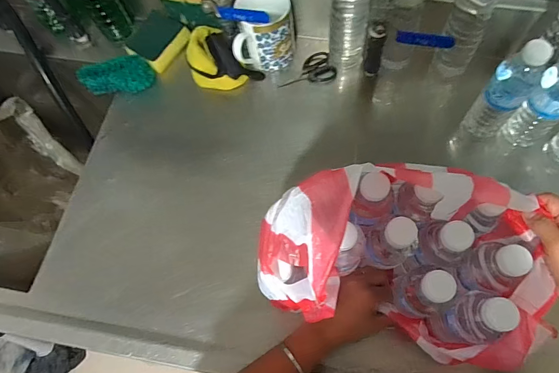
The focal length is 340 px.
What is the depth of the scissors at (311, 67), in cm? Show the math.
Opposite edges: (279, 85), (334, 79)
True size across the view ≈ 10.1 cm
Size in the image = sqrt((334 - 279)^2 + (85 - 79)^2) = 55 px
Distance from the camera = focal length * true size / size in the image = 340 * 10.1 / 55 = 62.4 cm
